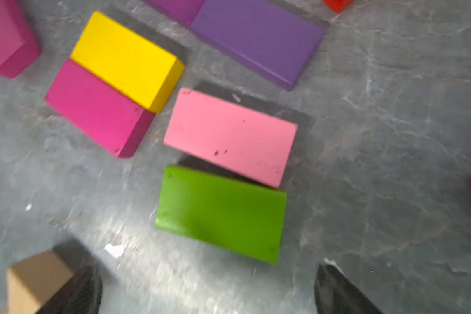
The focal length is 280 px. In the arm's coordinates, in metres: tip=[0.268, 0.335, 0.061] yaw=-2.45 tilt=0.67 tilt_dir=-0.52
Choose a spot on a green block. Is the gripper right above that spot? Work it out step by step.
Green block: pixel (226, 212)
Spot straight below the gripper: (229, 251)
Error right in the image ≈ -0.002 m
Error up in the image ≈ 0.016 m
Image right, in the arm's axes = (cos(yaw), sin(yaw)) = (cos(-2.45), sin(-2.45)) = (-0.770, -0.638)
Image up, in the arm's axes = (-sin(yaw), cos(yaw)) = (0.638, -0.770)
Move = error right × image right + error up × image up = -0.002 × (-0.770, -0.638) + 0.016 × (0.638, -0.770) = (0.012, -0.011) m
New position = tip + move = (0.268, 0.335) + (0.012, -0.011) = (0.280, 0.324) m
Distance to move = √(0.012² + (-0.011)²) = 0.016 m
Lined up (within 0.02 m)? 0.016 < 0.02, so yes
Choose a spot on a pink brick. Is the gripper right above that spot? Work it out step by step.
Pink brick: pixel (228, 135)
Spot straight below the gripper: (229, 251)
Error right in the image ≈ 0.000 m
Error up in the image ≈ 0.050 m
Image right, in the arm's axes = (cos(yaw), sin(yaw)) = (cos(-2.45), sin(-2.45)) = (-0.770, -0.638)
Image up, in the arm's axes = (-sin(yaw), cos(yaw)) = (0.638, -0.770)
Move = error right × image right + error up × image up = 0.000 × (-0.770, -0.638) + 0.050 × (0.638, -0.770) = (0.032, -0.039) m
New position = tip + move = (0.268, 0.335) + (0.032, -0.039) = (0.300, 0.296) m
Distance to move = √(0.032² + (-0.039)²) = 0.050 m
Lined up (within 0.02 m)? 0.050 ≥ 0.02, so no
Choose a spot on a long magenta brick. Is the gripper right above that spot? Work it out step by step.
Long magenta brick: pixel (0, 26)
Spot straight below the gripper: (229, 251)
Error right in the image ≈ -0.149 m
Error up in the image ≈ 0.118 m
Image right, in the arm's axes = (cos(yaw), sin(yaw)) = (cos(-2.45), sin(-2.45)) = (-0.770, -0.638)
Image up, in the arm's axes = (-sin(yaw), cos(yaw)) = (0.638, -0.770)
Move = error right × image right + error up × image up = -0.149 × (-0.770, -0.638) + 0.118 × (0.638, -0.770) = (0.190, 0.004) m
New position = tip + move = (0.268, 0.335) + (0.190, 0.004) = (0.458, 0.339) m
Distance to move = √(0.190² + 0.004²) = 0.190 m
Lined up (within 0.02 m)? 0.190 ≥ 0.02, so no
